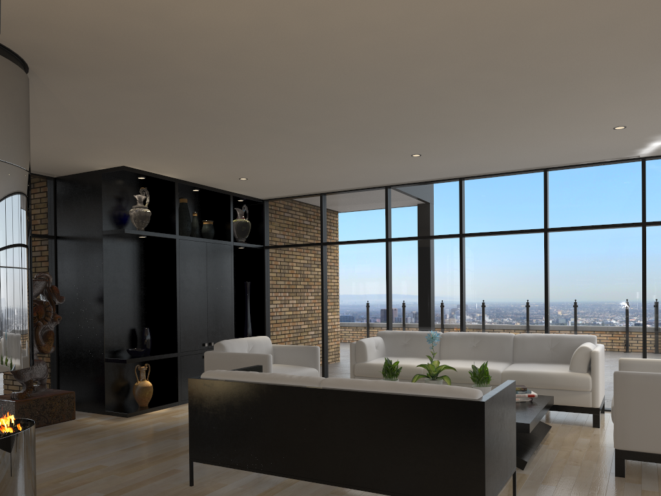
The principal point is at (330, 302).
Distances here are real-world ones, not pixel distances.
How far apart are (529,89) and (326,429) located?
8.96ft

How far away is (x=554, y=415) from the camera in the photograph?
19.9 ft

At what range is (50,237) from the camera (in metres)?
6.67

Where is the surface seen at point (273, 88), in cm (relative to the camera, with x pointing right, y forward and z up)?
(-39, 394, 148)

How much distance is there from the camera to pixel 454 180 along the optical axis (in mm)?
7076

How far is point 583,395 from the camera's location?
5538mm

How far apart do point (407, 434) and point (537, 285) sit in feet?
13.5

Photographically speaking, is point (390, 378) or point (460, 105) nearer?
point (460, 105)

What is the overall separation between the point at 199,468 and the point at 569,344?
13.4 feet

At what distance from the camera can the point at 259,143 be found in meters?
5.32

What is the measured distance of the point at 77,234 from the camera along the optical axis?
6550mm

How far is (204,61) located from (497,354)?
452cm

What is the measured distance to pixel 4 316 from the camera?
10.5ft

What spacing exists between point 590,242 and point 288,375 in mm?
4324

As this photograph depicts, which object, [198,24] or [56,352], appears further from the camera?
[56,352]

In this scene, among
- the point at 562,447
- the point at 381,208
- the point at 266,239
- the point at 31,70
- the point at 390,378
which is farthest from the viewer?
the point at 266,239

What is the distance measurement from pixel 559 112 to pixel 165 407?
5.13 m

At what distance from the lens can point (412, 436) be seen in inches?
124

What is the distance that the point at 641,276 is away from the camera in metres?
6.12

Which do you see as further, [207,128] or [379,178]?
[379,178]

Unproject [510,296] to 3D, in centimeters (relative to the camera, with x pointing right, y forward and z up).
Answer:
(215, 678, 7)

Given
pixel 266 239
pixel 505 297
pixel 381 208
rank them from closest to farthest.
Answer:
pixel 505 297 → pixel 381 208 → pixel 266 239

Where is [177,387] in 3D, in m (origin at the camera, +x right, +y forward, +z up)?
(-1.85, 6.88, -1.03)
